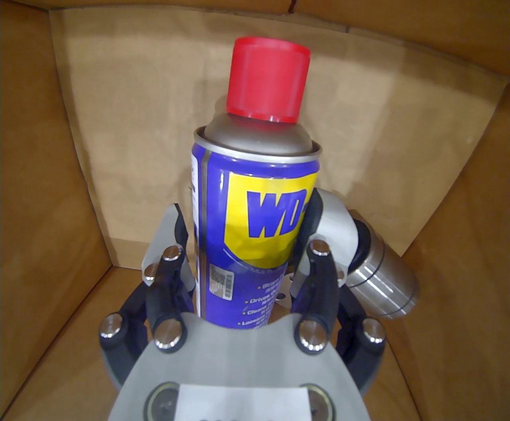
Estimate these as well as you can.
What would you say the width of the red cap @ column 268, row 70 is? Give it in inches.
Around 1.2 in.
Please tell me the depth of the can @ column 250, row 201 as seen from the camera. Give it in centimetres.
Around 7.8 cm.
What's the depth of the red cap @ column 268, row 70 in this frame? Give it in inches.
Around 2.7 in.
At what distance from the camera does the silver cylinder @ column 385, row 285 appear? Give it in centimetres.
Around 11.7 cm.
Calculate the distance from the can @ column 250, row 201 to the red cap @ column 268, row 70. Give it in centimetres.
Around 5.0 cm.
